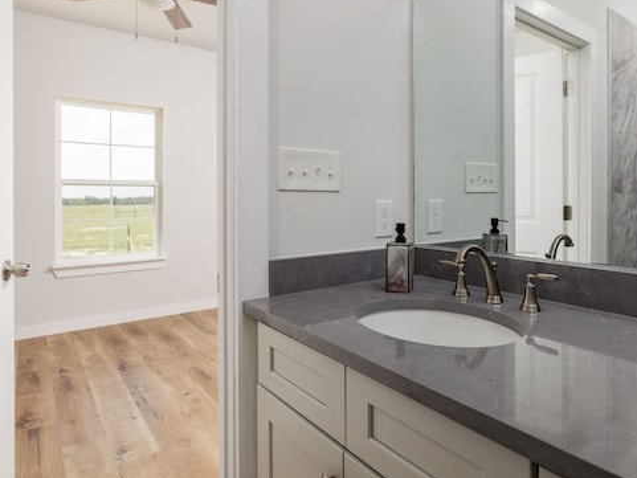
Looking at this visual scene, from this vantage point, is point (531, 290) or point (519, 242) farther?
point (519, 242)

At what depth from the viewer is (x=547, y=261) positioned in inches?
45.6

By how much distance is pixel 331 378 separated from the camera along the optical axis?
89 cm

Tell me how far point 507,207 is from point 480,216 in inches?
4.2

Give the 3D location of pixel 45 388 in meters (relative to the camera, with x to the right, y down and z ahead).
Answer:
(-1.57, 0.86, 2.83)

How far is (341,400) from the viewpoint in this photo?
0.87 metres

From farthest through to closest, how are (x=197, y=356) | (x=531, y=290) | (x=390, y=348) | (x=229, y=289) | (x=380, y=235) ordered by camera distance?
(x=197, y=356), (x=380, y=235), (x=229, y=289), (x=531, y=290), (x=390, y=348)

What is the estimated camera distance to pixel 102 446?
218cm

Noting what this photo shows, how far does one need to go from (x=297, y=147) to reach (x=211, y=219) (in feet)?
11.2

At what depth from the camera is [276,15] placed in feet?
4.05

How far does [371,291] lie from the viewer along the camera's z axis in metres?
1.30

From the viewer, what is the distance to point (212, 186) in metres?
4.50

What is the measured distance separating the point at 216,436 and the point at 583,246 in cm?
184

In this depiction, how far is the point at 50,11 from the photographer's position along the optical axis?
3567mm

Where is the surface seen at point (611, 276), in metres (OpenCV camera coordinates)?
(0.69, 0.09, 1.00)

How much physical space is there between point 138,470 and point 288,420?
126 centimetres

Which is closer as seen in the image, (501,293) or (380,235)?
(501,293)

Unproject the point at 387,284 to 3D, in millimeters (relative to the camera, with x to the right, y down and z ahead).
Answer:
(203, 129, 1297)

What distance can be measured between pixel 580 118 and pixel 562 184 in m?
0.19

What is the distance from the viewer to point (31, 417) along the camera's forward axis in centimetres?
247

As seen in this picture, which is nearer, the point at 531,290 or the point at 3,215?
the point at 531,290

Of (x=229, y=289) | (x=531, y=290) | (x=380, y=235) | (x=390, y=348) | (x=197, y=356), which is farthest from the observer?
(x=197, y=356)

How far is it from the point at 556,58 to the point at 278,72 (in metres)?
0.79
